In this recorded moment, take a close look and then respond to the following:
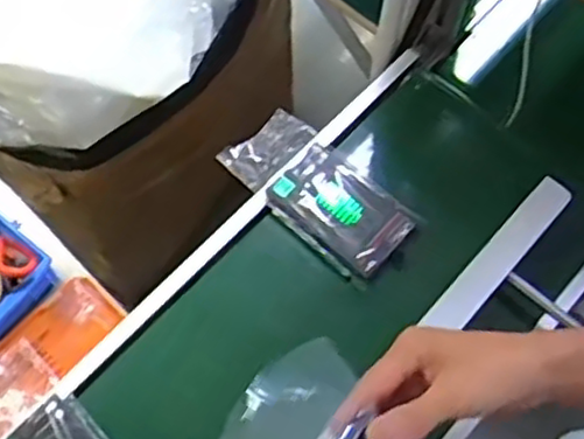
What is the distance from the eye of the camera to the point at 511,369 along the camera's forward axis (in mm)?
471

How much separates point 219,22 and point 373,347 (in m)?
0.632

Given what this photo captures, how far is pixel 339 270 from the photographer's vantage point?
0.744 metres

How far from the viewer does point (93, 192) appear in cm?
127.6

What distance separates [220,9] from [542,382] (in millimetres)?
852

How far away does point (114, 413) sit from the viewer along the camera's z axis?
2.304ft

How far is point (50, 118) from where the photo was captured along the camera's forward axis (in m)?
1.046

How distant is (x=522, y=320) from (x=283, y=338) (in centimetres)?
22.5

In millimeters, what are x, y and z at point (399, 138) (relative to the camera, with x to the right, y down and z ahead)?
(123, -94, 894)

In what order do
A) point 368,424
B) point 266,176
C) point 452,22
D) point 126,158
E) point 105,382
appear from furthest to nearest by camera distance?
point 126,158, point 452,22, point 266,176, point 105,382, point 368,424

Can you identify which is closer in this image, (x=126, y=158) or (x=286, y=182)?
(x=286, y=182)

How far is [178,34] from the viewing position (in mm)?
1137

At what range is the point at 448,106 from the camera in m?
0.850

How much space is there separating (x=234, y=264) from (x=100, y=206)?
607 millimetres

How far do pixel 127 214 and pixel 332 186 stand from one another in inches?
25.28

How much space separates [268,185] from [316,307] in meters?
0.128

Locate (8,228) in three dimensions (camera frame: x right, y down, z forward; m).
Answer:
(-0.293, 0.009, 0.794)

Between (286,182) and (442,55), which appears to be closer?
(286,182)

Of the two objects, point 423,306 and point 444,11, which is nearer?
point 423,306

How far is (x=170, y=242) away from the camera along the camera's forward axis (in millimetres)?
1385

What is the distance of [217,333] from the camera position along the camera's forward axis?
0.742 meters

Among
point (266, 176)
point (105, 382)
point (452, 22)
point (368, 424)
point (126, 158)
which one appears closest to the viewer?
point (368, 424)

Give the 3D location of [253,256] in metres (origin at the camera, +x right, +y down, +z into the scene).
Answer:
(-0.038, 0.035, 0.755)
